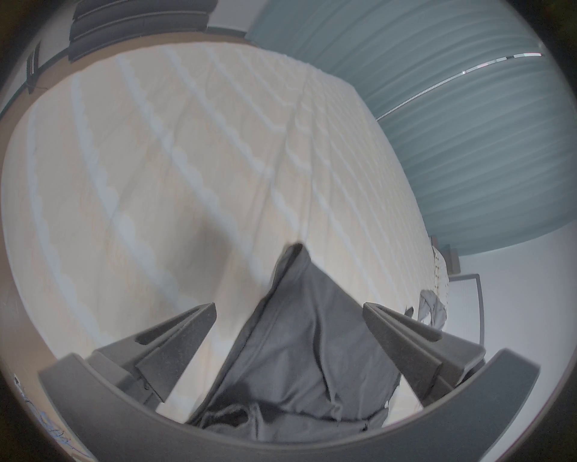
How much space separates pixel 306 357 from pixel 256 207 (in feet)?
0.616

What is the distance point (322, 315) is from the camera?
17.7 centimetres

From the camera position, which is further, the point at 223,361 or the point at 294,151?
the point at 294,151

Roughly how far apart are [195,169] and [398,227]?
0.591m

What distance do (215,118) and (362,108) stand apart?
0.858m

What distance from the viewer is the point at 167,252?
0.111m

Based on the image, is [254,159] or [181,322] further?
[254,159]

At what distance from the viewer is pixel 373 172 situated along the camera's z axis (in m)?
0.431

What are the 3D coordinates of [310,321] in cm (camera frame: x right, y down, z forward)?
(2.7, 10.7, 16.9)

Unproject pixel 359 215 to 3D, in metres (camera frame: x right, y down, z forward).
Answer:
(0.151, -0.032, 0.309)

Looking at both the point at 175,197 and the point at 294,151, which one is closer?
the point at 175,197

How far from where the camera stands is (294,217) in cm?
20.0

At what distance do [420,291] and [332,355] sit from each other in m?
0.698

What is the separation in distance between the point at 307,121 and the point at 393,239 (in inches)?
15.74

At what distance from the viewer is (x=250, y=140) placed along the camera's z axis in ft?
0.615

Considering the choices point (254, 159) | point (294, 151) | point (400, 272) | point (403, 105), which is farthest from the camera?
point (403, 105)

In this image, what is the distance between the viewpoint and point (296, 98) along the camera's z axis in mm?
276

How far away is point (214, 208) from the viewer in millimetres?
143

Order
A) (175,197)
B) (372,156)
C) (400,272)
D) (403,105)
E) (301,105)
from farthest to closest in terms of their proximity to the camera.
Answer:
(403,105) → (372,156) → (400,272) → (301,105) → (175,197)

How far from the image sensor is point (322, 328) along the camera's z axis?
173 millimetres

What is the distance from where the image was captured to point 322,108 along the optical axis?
1.108ft

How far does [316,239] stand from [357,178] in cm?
22.4

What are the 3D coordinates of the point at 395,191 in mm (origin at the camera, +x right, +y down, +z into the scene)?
(445, -163, 557)
